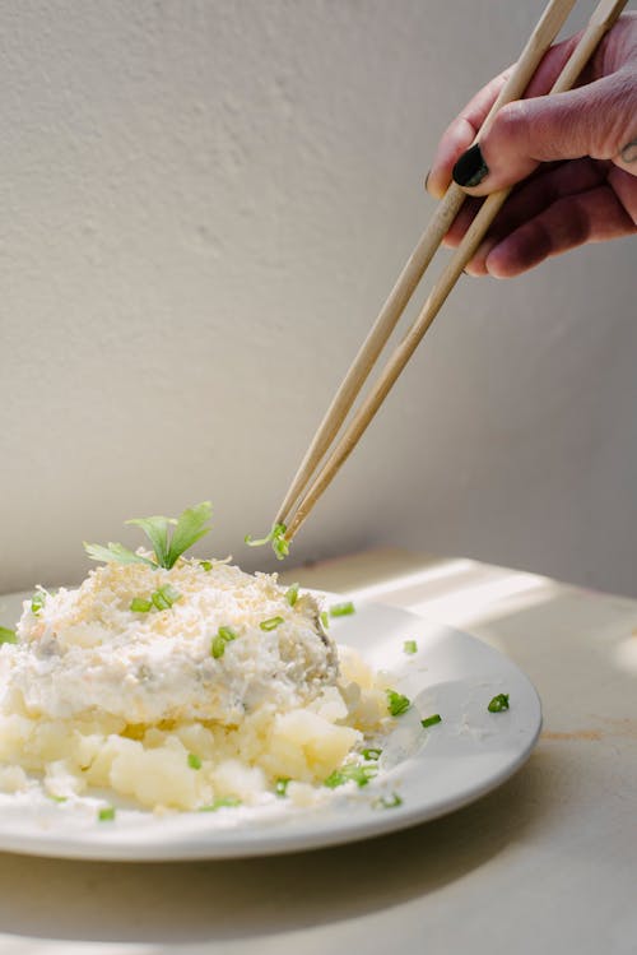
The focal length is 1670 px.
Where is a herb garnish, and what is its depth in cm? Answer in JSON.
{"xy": [159, 538], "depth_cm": 58.6}
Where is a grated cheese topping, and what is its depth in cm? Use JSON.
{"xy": [168, 648], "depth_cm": 52.3}
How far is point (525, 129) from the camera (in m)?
0.584
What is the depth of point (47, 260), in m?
0.696
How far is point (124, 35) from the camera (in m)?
0.693
